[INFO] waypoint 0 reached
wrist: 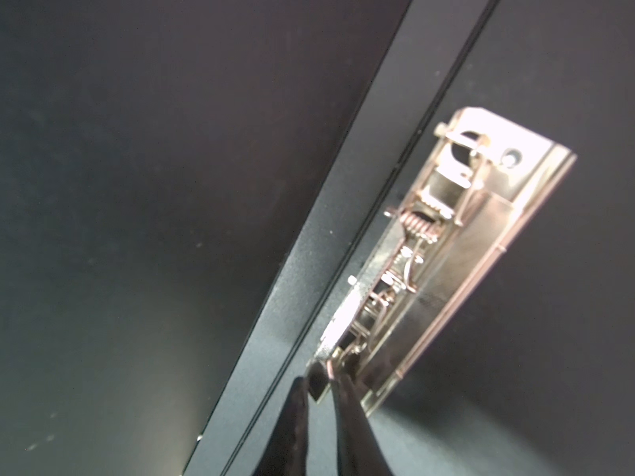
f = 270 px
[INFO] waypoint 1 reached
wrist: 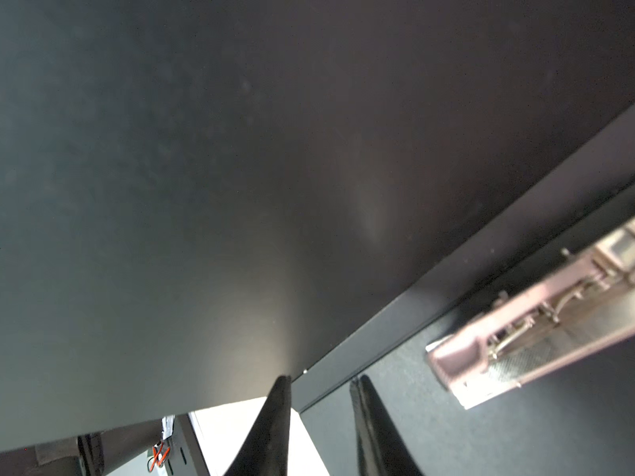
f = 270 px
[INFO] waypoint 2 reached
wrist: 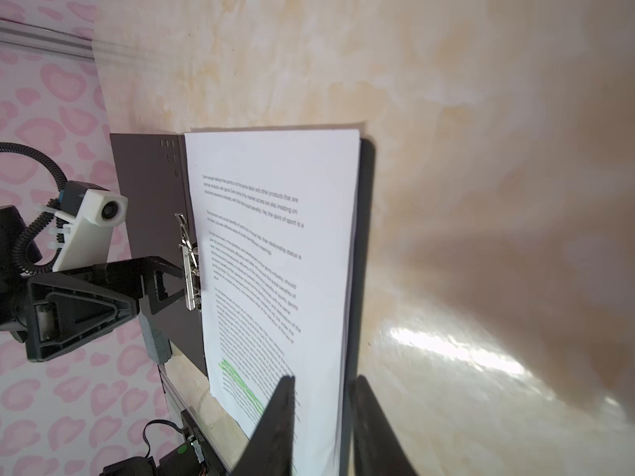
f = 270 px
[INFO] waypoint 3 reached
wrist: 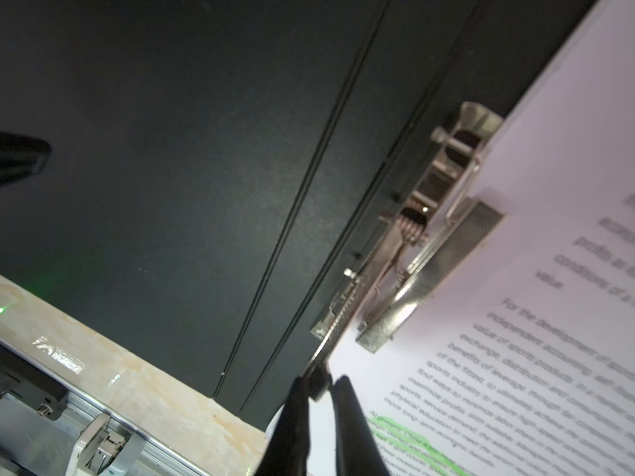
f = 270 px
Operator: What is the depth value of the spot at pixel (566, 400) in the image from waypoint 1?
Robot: 9.6 cm
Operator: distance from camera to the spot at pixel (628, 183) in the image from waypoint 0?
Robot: 5.9 cm
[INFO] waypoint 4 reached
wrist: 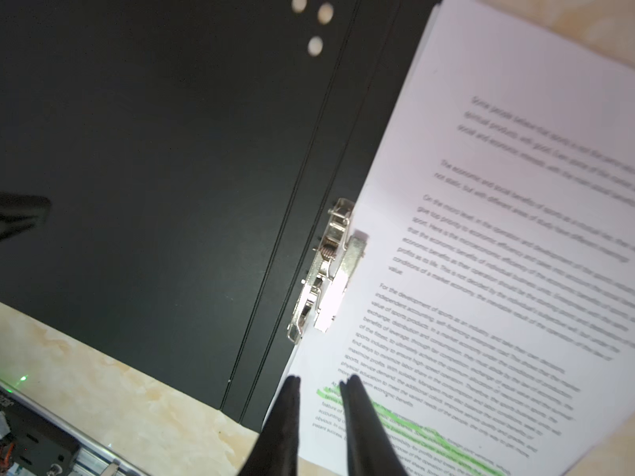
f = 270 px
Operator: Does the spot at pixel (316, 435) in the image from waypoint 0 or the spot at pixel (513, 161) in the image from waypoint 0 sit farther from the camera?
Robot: the spot at pixel (316, 435) in the image from waypoint 0
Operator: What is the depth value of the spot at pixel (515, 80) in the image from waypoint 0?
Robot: 6.4 cm
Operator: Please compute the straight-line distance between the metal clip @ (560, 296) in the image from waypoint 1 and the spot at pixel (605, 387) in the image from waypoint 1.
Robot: 3.2 cm
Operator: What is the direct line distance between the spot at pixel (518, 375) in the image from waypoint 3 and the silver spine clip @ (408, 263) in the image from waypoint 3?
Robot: 6.0 cm
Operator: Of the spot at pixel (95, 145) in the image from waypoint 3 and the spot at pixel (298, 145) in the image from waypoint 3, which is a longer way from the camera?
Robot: the spot at pixel (95, 145) in the image from waypoint 3
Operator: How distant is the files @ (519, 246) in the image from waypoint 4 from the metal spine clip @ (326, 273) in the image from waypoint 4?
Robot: 11.5 cm
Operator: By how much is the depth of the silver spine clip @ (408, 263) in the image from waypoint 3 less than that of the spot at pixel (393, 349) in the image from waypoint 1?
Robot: 4.8 cm
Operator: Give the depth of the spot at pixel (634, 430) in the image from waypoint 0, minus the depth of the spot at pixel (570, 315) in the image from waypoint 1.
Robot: -2.5 cm
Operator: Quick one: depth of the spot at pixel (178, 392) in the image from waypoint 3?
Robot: 19.2 cm
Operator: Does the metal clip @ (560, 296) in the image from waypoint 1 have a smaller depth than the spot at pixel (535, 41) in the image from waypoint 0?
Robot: no
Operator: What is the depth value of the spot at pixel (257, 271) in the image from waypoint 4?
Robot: 18.8 cm
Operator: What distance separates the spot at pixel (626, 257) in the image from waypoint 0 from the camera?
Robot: 6.2 cm
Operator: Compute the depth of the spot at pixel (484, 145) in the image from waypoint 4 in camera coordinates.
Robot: 14.2 cm
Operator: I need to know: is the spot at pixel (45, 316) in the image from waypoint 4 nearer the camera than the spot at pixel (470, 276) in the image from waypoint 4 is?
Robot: no
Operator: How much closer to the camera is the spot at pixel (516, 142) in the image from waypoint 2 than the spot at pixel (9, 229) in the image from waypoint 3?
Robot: 6.8 cm
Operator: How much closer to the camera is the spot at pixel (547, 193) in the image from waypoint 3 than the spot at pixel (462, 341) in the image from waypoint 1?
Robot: 4.2 cm
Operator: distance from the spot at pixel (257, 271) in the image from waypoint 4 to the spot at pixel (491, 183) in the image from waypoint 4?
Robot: 15.4 cm
